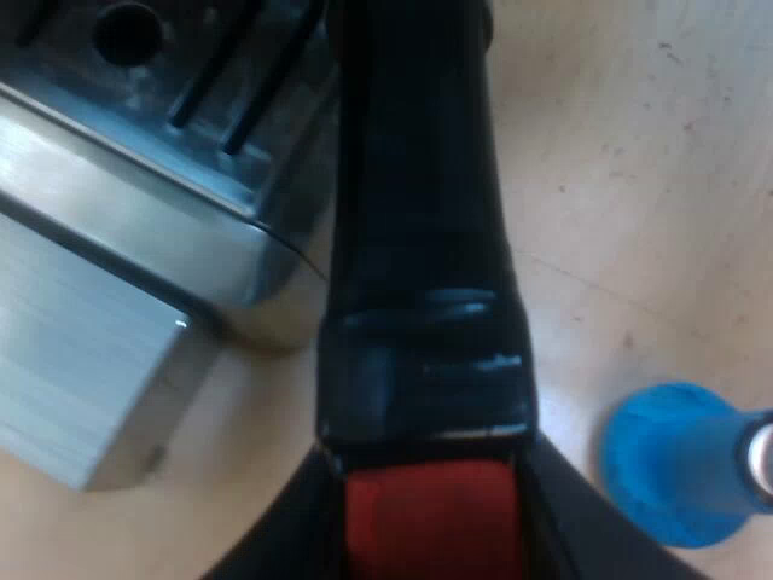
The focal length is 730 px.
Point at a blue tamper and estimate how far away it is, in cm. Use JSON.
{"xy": [683, 465], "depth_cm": 19.9}
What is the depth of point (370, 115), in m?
0.105
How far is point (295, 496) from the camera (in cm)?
9.2
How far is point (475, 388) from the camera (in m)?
0.088
